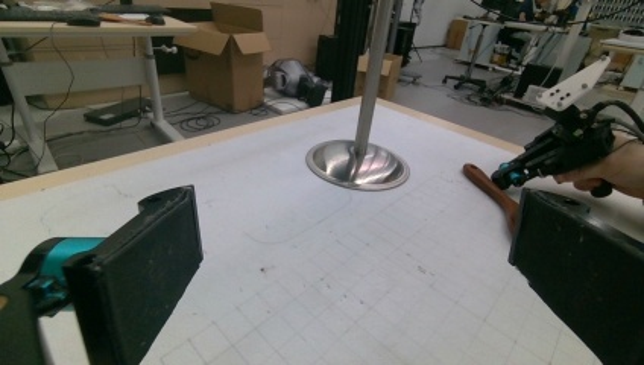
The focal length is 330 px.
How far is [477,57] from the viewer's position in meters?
3.940

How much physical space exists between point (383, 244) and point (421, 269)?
4.5 cm

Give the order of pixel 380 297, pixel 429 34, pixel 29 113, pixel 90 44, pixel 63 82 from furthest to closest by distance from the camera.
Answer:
pixel 429 34
pixel 90 44
pixel 63 82
pixel 29 113
pixel 380 297

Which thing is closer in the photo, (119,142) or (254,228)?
(254,228)

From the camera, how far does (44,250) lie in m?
0.067

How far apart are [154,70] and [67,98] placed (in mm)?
688

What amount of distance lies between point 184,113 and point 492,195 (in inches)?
87.06

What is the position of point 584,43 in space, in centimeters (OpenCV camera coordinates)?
(252.8, -134.5, 316.0)

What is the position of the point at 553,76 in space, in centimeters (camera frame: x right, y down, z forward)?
(221.3, -101.2, 312.9)

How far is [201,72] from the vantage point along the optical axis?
7.705ft

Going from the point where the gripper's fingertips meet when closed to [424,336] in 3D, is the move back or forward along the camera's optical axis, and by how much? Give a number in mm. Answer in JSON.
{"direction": "forward", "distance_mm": 136}

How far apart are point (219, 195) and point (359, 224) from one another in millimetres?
163

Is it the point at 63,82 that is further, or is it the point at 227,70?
the point at 227,70

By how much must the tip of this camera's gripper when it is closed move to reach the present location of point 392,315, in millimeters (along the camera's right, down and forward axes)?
(47, 99, 150)

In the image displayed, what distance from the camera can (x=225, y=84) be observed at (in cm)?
225.2

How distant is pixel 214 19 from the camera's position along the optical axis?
241.8cm

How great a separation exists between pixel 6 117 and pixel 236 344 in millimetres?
2393

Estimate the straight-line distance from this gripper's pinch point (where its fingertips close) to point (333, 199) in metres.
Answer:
0.284

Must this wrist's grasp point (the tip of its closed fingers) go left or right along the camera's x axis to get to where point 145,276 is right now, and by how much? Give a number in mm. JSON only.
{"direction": "left", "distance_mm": 44}

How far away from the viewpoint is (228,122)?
86.15 inches

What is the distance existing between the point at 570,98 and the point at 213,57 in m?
2.227

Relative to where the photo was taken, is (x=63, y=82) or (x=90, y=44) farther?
(x=90, y=44)

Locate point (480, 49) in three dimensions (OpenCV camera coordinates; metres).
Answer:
(1.888, -1.587, 3.906)

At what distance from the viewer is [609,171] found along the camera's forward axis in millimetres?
394

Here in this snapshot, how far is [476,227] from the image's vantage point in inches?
14.87

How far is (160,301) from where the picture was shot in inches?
2.68

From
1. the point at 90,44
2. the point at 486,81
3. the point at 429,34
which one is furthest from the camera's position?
the point at 429,34
